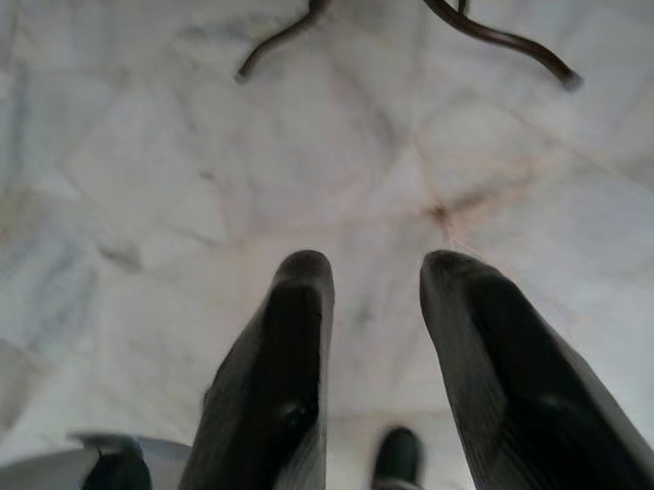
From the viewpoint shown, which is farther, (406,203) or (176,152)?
(176,152)

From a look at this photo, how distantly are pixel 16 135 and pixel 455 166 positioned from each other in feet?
3.36

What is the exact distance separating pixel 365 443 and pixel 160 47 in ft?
3.09

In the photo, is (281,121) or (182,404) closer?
(182,404)

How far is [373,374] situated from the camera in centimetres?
66.2

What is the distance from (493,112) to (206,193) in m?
0.57

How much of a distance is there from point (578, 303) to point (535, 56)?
412 millimetres

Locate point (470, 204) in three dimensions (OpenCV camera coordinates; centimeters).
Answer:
(24.2, -6.6, 69.8)

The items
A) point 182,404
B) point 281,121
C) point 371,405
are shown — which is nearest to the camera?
point 371,405

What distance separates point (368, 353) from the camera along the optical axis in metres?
0.67

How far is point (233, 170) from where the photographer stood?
0.84m

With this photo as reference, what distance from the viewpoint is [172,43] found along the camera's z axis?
0.95m

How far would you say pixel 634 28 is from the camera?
777 millimetres

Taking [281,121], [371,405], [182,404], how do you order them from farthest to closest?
[281,121] → [182,404] → [371,405]

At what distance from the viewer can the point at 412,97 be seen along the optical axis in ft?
2.63

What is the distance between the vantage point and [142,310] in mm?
815

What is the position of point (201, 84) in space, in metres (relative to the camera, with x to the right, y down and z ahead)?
(-0.276, -0.352, 0.902)

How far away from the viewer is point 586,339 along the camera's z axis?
611 millimetres

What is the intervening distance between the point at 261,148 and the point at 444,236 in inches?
15.99

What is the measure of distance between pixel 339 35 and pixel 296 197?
36.8cm

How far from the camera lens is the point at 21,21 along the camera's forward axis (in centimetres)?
110.1

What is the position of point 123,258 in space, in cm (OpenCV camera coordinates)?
(-42.1, 3.0, 84.7)

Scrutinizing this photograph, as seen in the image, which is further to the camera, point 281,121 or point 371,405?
point 281,121
